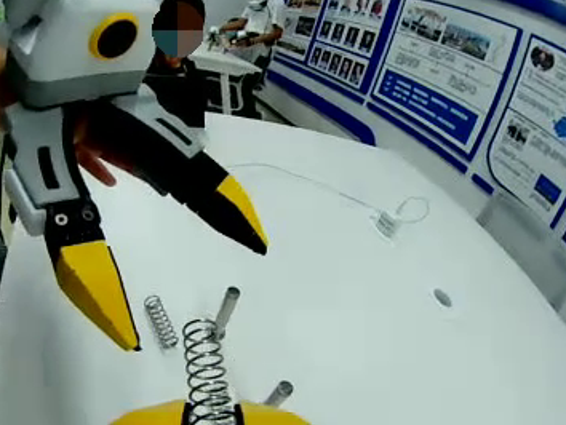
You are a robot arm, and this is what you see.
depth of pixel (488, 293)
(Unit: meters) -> 0.598 meters
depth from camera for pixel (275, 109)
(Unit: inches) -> 176.1 inches
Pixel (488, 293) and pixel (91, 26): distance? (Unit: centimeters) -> 74.7 centimeters
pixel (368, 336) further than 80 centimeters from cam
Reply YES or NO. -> NO
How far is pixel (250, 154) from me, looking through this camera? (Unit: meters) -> 0.702 meters
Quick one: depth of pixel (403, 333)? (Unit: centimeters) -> 39.2 centimeters
